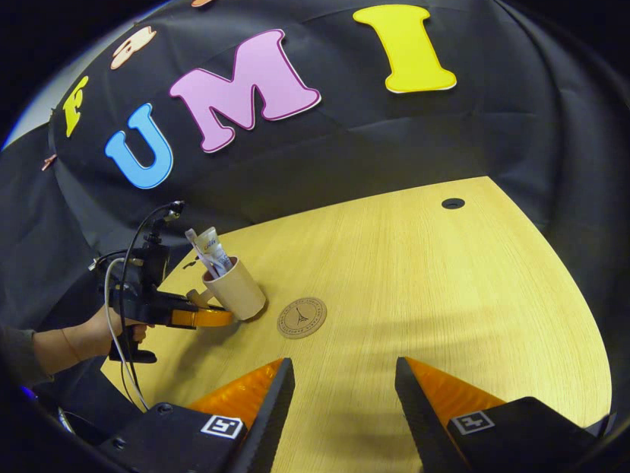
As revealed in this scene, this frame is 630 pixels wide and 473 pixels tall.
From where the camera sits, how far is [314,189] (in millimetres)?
711

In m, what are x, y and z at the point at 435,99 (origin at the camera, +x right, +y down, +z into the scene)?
(0.264, -0.374, 0.433)

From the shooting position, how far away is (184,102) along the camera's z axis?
1.760 ft

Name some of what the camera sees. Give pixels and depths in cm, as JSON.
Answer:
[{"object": "cup", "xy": [235, 288], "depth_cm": 37.5}, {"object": "pale wooden desktop", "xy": [460, 296], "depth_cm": 27.4}, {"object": "round cork coaster", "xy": [302, 315], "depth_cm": 36.9}]

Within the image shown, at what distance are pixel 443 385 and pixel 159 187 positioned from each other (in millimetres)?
992

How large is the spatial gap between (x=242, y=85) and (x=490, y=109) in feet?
2.02

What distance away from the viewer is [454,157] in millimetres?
528

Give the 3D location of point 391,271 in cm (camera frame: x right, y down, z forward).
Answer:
(12.5, 6.3, 38.0)

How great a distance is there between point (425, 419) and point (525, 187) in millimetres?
682

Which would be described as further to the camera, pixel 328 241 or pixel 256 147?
pixel 256 147

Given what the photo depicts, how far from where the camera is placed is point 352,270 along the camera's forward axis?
16.77 inches

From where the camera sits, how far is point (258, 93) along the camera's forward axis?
1.690ft

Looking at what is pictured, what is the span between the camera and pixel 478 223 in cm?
38.7

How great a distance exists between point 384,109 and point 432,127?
12.5 centimetres

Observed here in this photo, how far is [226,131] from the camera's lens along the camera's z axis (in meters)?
0.60

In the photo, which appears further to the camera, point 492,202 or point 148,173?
point 148,173

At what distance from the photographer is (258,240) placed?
0.73 metres

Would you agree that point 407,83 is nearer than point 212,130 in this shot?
Yes
